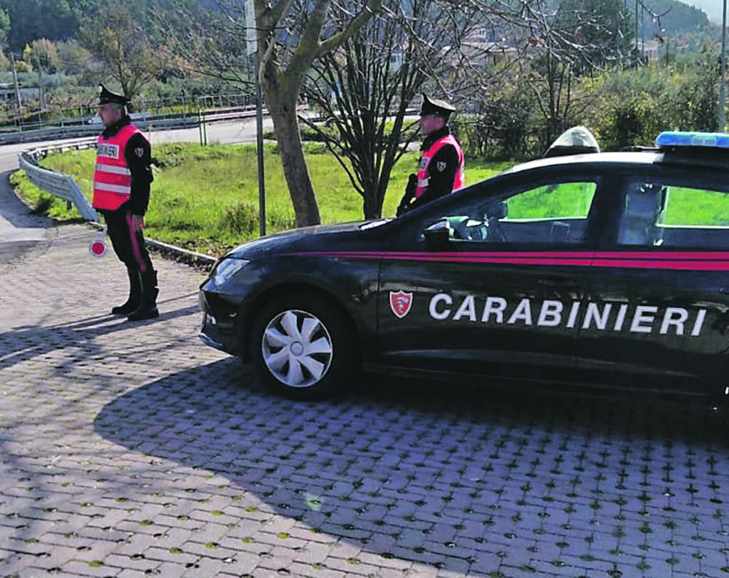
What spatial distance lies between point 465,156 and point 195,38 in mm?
26314

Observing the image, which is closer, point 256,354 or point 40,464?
point 40,464

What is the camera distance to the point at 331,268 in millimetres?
5398

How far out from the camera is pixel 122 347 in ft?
22.9

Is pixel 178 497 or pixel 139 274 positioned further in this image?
pixel 139 274

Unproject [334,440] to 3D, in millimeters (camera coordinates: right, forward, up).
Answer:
(-175, 4945, -877)

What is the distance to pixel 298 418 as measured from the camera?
530cm

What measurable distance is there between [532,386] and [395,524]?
1.48m

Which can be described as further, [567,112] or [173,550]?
[567,112]

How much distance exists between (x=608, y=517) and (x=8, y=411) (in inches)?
146

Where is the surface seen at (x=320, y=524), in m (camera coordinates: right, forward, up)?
(-0.20, 3.89, -1.08)

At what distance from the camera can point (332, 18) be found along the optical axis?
11008mm

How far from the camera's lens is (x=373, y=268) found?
532 centimetres

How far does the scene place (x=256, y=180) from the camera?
25.6 metres

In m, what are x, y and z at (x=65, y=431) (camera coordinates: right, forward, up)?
(-1.78, 5.06, -0.85)

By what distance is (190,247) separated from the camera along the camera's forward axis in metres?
12.2

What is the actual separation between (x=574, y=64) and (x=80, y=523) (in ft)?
30.7

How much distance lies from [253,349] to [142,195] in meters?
2.68

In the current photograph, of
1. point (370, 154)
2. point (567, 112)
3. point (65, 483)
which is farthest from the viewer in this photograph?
point (567, 112)

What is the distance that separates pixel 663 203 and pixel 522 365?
121 centimetres

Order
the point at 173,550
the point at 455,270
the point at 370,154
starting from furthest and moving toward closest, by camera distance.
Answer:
the point at 370,154 → the point at 455,270 → the point at 173,550

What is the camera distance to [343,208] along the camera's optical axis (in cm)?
1864

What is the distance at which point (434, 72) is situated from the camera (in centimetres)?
1063
